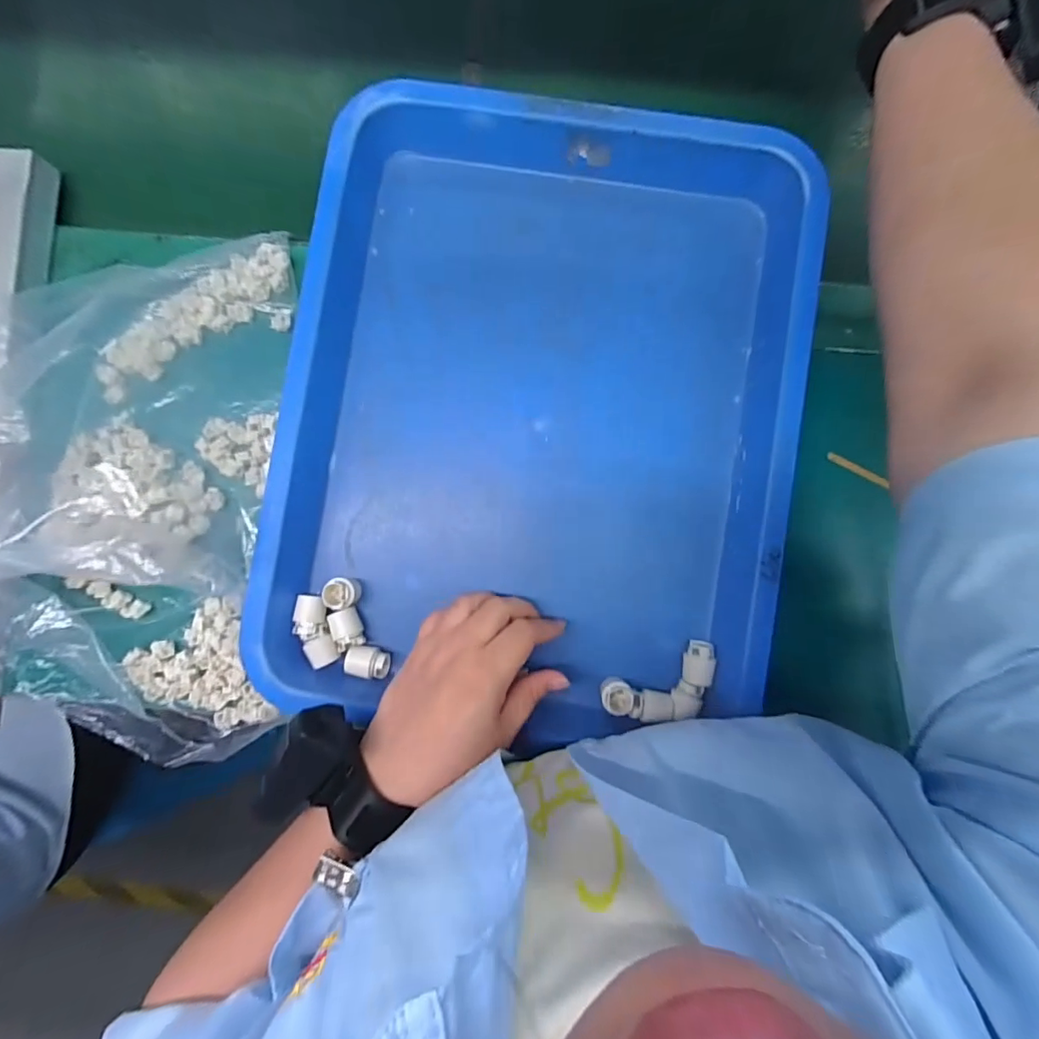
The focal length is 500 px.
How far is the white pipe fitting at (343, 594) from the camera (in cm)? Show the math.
Edge pixels: (320, 594), (361, 594)
Physical size ≈ 2.8 cm
Size in the image = 361 - 320 = 41 px
Distance = focal length · physical size / size in the image = 500 · 2.8 / 41 = 34.1 cm
